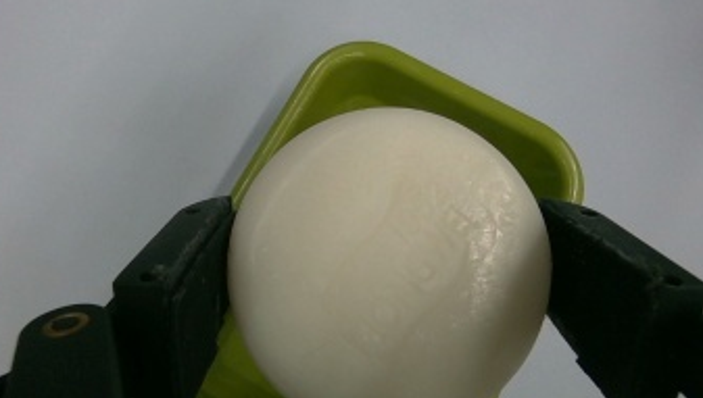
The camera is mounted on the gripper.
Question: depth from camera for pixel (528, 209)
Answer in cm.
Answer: I'd say 8.4 centimetres.

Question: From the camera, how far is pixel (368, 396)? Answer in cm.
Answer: Roughly 7.9 centimetres.

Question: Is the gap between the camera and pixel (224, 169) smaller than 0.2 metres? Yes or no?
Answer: Yes.

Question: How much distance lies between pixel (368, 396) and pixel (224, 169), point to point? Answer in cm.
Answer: Somewhere around 11.4 centimetres.

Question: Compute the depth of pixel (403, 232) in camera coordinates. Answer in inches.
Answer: Estimated at 3.1 inches.

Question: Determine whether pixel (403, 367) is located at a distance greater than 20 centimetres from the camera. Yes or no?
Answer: No.

